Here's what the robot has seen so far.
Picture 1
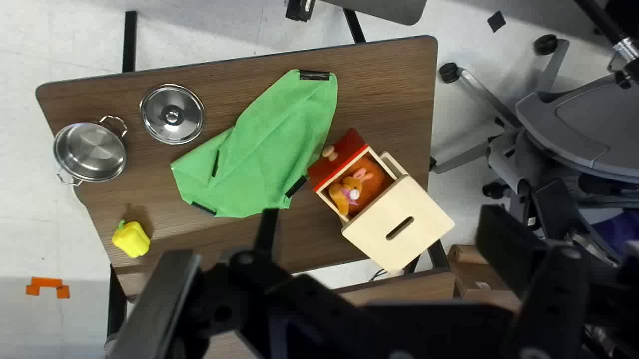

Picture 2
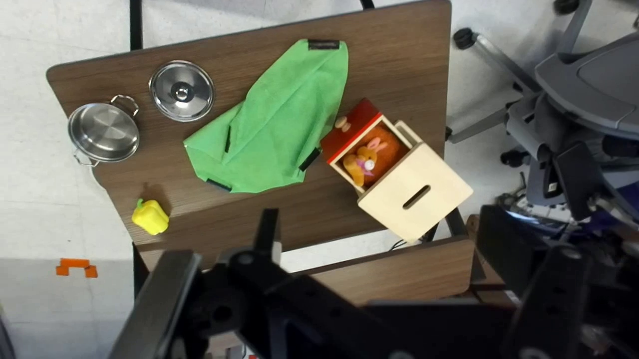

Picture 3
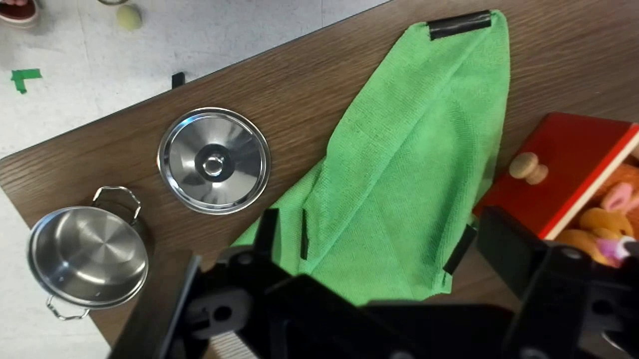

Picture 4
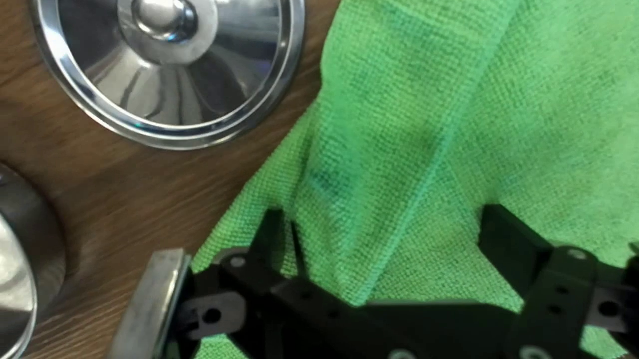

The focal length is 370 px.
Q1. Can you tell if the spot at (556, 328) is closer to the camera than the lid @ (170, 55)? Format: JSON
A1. {"value": true}

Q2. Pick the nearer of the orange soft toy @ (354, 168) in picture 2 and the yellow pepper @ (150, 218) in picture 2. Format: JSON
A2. {"value": "orange soft toy"}

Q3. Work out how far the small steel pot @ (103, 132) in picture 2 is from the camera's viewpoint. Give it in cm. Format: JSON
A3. {"value_cm": 59.1}

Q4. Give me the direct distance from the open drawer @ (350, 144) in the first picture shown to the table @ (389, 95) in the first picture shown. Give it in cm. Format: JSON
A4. {"value_cm": 12.2}

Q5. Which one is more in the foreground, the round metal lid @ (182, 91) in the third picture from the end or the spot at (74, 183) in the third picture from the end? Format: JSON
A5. {"value": "round metal lid @ (182, 91) in the third picture from the end"}

